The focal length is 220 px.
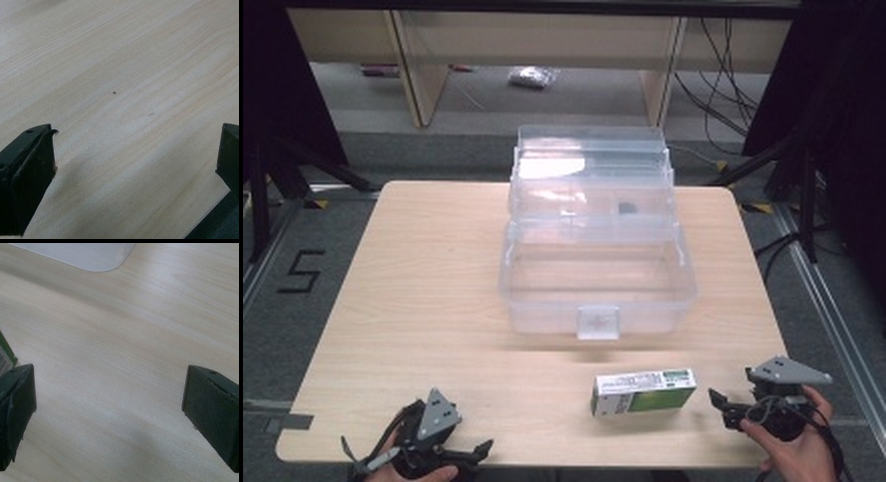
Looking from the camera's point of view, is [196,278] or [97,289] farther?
[196,278]

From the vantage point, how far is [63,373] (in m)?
0.147

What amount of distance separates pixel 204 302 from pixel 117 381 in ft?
0.352

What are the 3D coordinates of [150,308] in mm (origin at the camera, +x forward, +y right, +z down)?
(185, 25, -45)

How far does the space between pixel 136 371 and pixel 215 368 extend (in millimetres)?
58

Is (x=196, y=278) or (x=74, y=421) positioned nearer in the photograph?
(x=74, y=421)

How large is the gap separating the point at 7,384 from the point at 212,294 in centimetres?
18.8

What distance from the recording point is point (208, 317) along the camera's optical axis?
18.7 centimetres

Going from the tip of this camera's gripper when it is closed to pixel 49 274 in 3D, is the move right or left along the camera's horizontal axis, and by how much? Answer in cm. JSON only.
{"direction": "left", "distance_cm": 5.7}

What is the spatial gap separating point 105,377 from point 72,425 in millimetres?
39

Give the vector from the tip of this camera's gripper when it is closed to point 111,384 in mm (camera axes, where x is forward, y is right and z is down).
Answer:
(36, 2, 8)

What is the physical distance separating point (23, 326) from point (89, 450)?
0.104m

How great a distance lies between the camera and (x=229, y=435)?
7.7 centimetres

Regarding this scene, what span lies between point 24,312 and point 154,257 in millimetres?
137

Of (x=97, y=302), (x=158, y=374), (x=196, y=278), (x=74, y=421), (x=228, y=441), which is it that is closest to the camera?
(x=228, y=441)

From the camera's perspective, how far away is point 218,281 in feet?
0.688

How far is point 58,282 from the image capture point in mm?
187

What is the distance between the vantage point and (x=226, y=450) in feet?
0.257

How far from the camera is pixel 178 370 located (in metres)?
0.160

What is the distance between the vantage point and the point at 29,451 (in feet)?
0.396

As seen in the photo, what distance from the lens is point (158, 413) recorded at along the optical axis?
0.143m

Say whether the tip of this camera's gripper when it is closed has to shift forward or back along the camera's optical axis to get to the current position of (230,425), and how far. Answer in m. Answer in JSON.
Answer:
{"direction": "back", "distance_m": 0.036}

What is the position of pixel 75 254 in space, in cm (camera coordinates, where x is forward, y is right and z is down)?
(20.7, -4.3, -10.6)

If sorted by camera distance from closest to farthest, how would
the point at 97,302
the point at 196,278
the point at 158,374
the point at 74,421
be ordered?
the point at 74,421 < the point at 158,374 < the point at 97,302 < the point at 196,278

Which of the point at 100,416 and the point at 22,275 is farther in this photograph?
the point at 22,275

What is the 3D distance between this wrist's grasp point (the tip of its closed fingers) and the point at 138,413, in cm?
4.3

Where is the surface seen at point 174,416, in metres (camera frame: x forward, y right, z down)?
(0.143, 0.034, 0.034)
